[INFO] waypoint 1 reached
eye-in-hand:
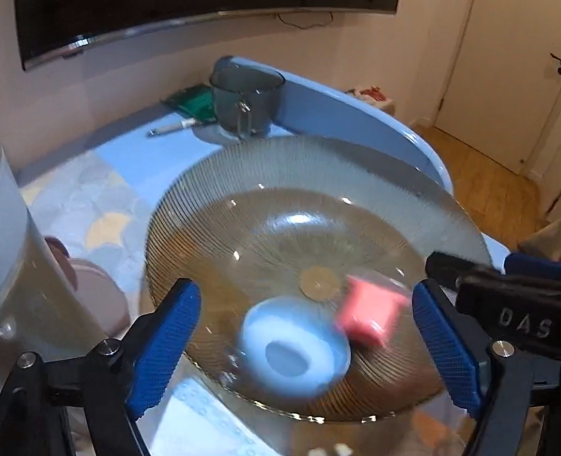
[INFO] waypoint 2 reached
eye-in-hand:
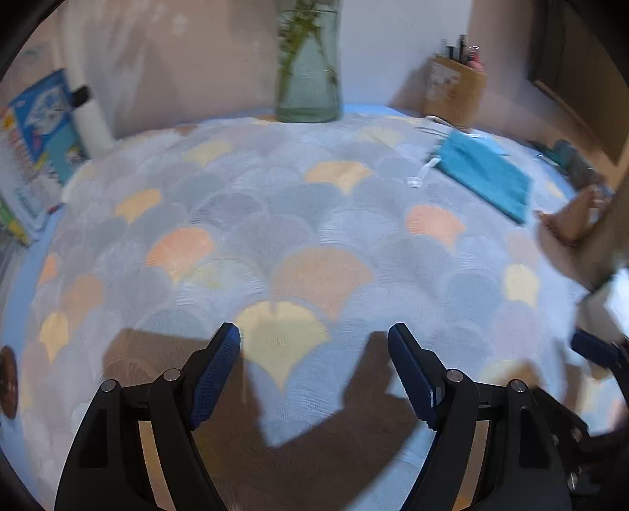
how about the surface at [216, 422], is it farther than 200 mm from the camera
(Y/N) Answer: N
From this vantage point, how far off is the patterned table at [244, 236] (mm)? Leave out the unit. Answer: 157
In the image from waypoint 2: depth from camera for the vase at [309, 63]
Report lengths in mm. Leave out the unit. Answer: 221
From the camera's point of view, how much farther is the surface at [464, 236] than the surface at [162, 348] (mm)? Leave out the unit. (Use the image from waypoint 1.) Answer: 164
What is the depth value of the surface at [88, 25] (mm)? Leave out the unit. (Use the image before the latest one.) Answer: 244
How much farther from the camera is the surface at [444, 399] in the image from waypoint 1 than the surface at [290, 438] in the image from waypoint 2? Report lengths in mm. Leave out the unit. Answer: 111
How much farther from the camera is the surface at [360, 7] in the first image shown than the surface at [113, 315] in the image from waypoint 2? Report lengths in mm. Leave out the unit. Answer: 494
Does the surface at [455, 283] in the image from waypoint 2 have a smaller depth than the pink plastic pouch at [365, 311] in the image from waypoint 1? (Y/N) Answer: Y
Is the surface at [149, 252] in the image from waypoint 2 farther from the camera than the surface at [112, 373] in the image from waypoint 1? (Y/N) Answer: Y
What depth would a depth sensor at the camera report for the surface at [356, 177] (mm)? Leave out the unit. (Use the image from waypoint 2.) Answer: 194
